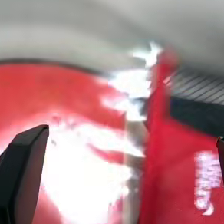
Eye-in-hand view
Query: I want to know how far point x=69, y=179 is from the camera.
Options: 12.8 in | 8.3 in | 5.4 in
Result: 8.3 in
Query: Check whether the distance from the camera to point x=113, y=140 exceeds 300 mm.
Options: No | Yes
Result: No
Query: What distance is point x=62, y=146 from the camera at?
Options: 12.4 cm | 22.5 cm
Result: 22.5 cm
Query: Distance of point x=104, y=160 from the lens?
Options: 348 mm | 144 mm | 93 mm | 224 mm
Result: 224 mm
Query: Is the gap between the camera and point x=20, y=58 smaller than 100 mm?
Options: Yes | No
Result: No
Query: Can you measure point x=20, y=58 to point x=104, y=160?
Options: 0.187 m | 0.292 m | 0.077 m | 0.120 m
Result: 0.120 m
